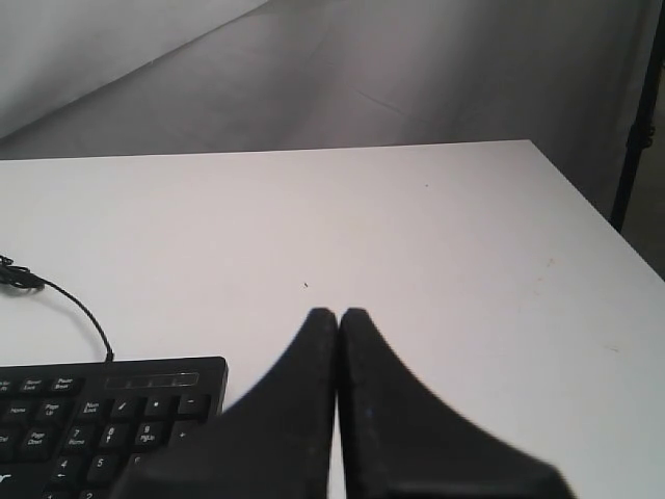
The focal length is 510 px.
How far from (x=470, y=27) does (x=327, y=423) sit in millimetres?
880

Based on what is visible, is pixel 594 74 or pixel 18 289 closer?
pixel 18 289

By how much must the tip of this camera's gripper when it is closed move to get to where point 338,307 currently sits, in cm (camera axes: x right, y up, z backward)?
(0.3, -3.0, -29.9)

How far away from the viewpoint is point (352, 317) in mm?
112

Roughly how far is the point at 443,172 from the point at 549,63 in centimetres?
40.0

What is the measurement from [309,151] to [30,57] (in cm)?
49.1

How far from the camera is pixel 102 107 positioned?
2.880ft

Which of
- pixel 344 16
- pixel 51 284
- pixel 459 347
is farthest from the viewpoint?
pixel 344 16

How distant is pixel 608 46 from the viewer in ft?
2.861

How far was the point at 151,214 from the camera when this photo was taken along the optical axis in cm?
55.8

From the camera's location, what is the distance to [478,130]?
941mm

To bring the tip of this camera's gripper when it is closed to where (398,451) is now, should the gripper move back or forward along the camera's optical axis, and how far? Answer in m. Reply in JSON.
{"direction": "back", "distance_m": 0.060}

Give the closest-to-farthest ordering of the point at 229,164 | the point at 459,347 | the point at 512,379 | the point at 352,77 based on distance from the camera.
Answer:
the point at 512,379 < the point at 459,347 < the point at 229,164 < the point at 352,77

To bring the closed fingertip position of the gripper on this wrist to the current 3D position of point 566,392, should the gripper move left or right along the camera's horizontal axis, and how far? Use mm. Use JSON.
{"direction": "right", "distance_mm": 154}

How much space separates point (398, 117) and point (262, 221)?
1.535ft

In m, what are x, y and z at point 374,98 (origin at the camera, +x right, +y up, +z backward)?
(0.074, 0.230, -0.898)

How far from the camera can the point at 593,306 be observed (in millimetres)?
416

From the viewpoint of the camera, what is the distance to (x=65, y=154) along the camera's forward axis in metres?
0.917

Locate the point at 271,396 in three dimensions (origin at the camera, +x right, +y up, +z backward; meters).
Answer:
(-0.009, -0.025, -0.077)

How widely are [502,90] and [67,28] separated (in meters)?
0.720

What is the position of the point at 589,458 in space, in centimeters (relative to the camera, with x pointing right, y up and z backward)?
(15.0, -13.4, -30.1)

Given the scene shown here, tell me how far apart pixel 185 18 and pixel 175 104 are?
144 mm

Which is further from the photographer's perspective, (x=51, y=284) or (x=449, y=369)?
(x=51, y=284)

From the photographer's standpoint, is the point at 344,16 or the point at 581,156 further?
the point at 581,156

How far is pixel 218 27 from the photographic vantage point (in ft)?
2.694

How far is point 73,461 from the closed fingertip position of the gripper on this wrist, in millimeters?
229

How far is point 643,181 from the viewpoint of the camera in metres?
1.000
